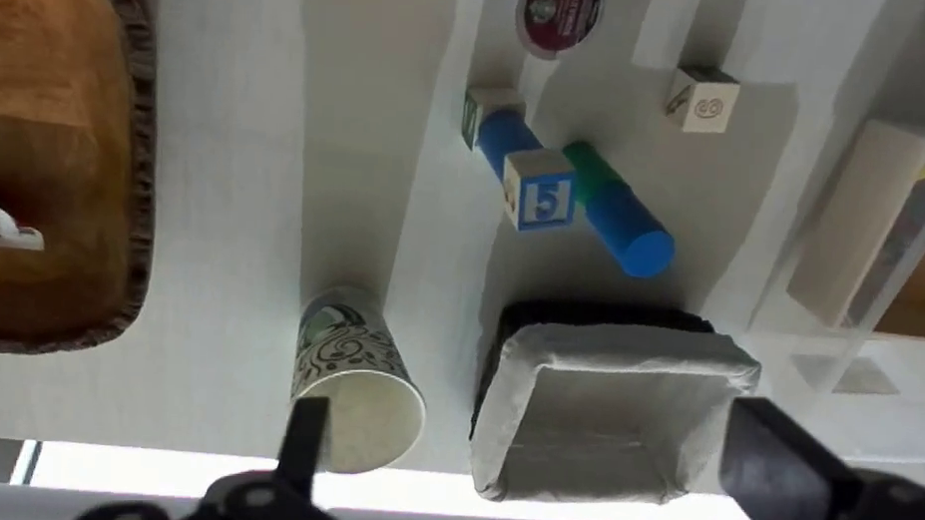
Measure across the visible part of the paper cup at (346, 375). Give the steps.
Real size ≈ 12.3 cm
Edge pixels: (311, 301), (388, 463)
Size in the image = √((388 − 311)² + (463 − 301)²) = 179 px
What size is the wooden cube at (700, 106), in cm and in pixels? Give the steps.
Real size ≈ 3.9 cm
Edge pixels: (693, 132), (711, 67)
Size in the image = √((711 − 693)² + (132 − 67)²) = 67 px
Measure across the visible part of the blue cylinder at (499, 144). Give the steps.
Real size ≈ 2.8 cm
Edge pixels: (484, 155), (527, 126)
Size in the image = √((527 − 484)² + (155 − 126)²) = 52 px
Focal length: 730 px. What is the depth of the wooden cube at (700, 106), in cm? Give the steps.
Depth = focal length × real size ÷ size in the image = 730 × 3.9 ÷ 67 = 42.5 cm
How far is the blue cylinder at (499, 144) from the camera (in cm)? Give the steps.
Depth = focal length × real size ÷ size in the image = 730 × 2.8 ÷ 52 = 39.3 cm
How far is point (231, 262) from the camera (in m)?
0.50
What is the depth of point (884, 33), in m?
0.46
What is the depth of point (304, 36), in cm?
41.6
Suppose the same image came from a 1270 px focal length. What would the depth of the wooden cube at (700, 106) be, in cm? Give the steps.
Depth = focal length × real size ÷ size in the image = 1270 × 3.9 ÷ 67 = 73.9 cm
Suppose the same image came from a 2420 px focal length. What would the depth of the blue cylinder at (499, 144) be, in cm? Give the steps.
Depth = focal length × real size ÷ size in the image = 2420 × 2.8 ÷ 52 = 130.3 cm
